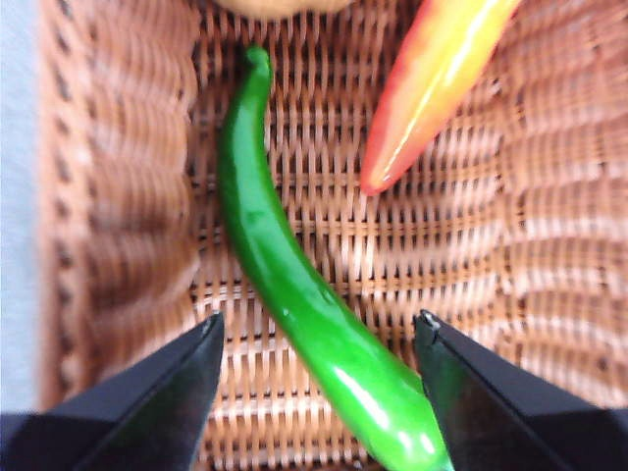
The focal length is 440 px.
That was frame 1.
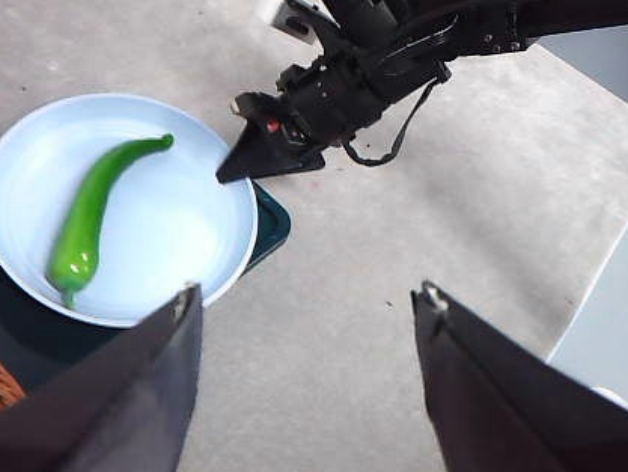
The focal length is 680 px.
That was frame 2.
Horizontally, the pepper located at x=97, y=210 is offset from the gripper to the left.
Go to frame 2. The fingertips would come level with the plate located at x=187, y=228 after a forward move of 386 millimetres.
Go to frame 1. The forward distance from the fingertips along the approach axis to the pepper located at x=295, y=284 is 25 millimetres.
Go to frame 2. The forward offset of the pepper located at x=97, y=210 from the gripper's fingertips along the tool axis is 367 millimetres.
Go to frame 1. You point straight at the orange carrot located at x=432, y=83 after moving 41 millimetres right and 67 millimetres up.
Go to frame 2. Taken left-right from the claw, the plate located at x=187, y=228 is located 100 millimetres left.
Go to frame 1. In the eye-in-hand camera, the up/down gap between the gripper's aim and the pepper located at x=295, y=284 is 1 millimetre up.
